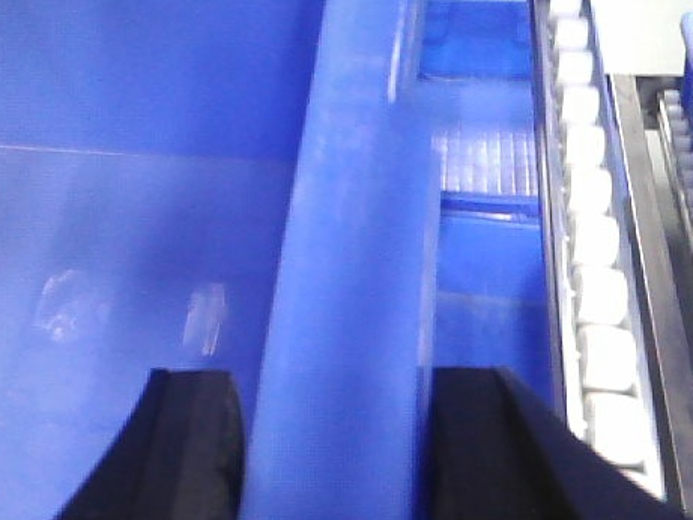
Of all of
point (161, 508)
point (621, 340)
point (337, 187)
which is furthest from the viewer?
point (621, 340)

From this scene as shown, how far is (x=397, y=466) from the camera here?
0.100 m

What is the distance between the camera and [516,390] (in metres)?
0.104

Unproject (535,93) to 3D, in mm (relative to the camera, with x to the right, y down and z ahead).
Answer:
(132, -116, 521)

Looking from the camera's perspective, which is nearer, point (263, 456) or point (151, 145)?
point (263, 456)

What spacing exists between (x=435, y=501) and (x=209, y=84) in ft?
0.691

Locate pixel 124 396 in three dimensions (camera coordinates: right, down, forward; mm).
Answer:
(-81, 50, 274)

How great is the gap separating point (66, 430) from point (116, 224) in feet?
0.279

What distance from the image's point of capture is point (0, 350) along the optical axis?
11.22 inches

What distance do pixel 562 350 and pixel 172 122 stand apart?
22.9cm

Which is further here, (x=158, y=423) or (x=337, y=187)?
(x=337, y=187)

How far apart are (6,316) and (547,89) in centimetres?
37.8

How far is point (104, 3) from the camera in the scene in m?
0.243

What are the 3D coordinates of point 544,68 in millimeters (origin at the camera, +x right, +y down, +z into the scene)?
(140, -135, 526)

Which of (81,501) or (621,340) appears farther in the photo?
(621,340)

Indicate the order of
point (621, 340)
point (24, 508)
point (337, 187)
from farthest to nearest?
point (621, 340)
point (24, 508)
point (337, 187)

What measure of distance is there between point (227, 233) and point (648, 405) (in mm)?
219

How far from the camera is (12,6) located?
0.809 ft

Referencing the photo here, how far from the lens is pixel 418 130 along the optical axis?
135 millimetres

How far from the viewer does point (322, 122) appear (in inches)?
5.30

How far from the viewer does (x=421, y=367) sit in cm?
10.9

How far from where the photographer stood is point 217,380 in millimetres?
106

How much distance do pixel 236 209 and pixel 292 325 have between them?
0.200 m
